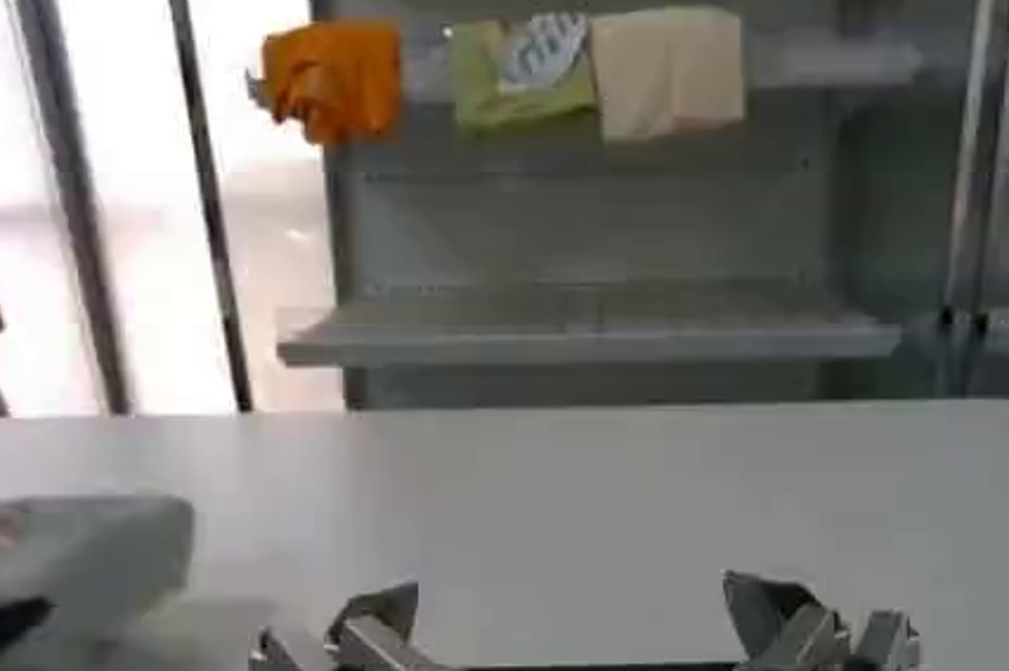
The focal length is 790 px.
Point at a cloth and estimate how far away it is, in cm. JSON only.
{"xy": [669, 50], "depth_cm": 100.4}
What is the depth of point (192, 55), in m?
0.96
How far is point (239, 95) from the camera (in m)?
1.60
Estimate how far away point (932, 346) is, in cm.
102.8
